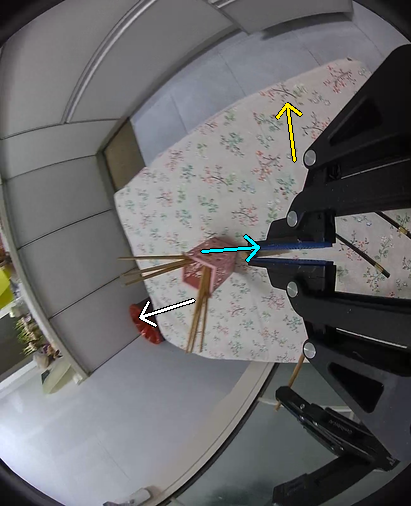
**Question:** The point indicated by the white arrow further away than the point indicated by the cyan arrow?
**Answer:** yep

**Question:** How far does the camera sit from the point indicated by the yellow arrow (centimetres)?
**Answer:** 22.9 centimetres

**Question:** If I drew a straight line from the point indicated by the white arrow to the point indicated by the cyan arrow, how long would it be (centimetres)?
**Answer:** 110.1 centimetres

